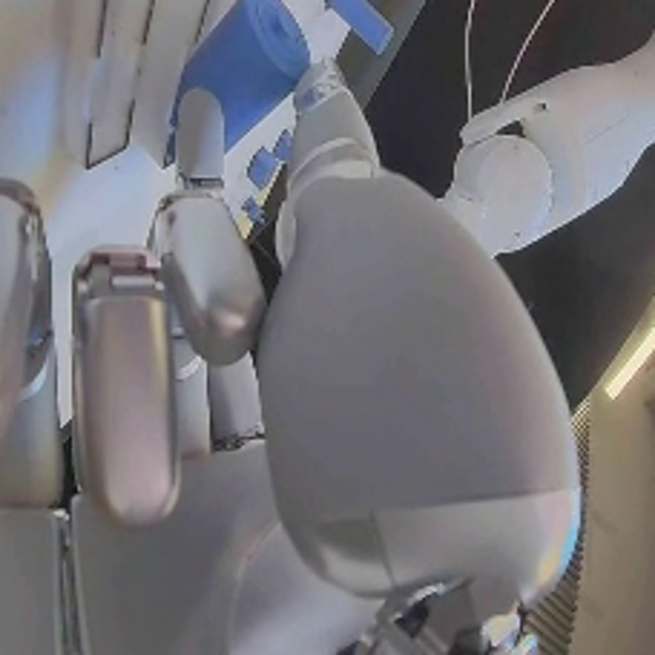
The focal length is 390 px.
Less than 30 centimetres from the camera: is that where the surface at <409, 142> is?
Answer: no
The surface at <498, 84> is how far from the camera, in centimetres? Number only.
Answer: 62.2
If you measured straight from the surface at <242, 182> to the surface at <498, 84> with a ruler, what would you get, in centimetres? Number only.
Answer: 57.4
